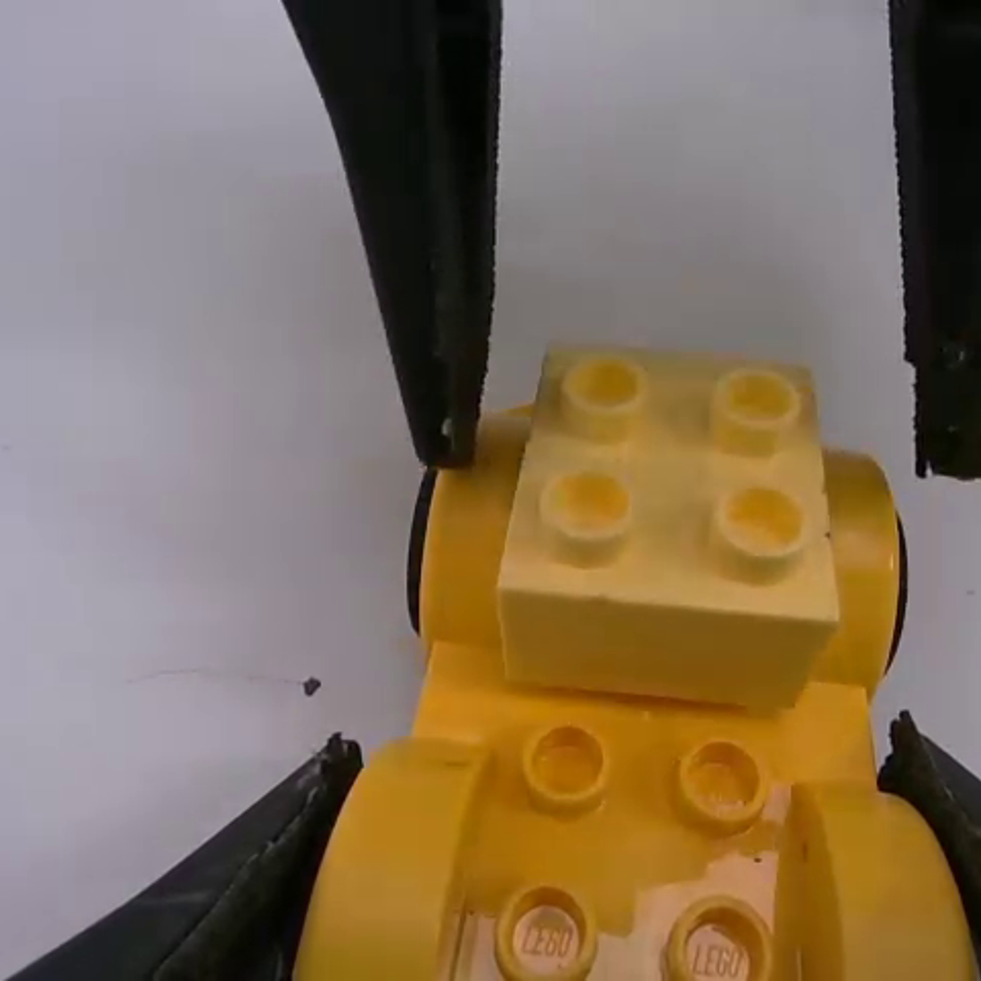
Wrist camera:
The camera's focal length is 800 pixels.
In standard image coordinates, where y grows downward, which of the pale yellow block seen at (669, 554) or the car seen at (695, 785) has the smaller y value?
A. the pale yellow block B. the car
A
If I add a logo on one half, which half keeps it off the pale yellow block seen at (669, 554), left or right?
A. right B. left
B
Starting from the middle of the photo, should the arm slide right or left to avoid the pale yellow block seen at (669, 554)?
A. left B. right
A
